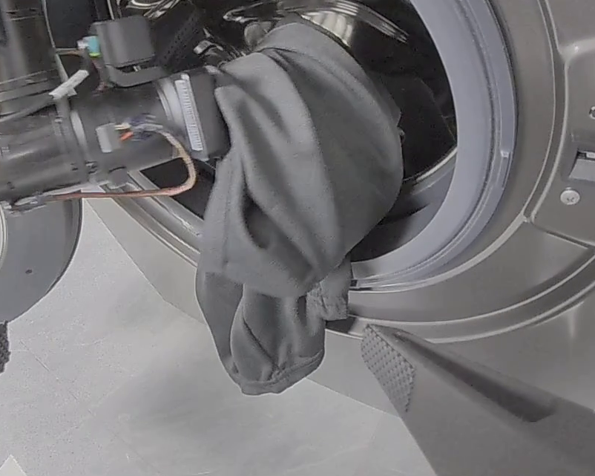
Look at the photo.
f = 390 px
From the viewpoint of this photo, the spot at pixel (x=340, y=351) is 43 cm away.
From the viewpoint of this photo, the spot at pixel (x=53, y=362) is 64 cm away.
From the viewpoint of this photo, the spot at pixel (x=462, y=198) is 18 cm away.
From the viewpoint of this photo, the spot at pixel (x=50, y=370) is 63 cm away.
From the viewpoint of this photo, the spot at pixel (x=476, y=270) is 23 cm away.
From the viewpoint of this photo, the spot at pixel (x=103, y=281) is 74 cm away.
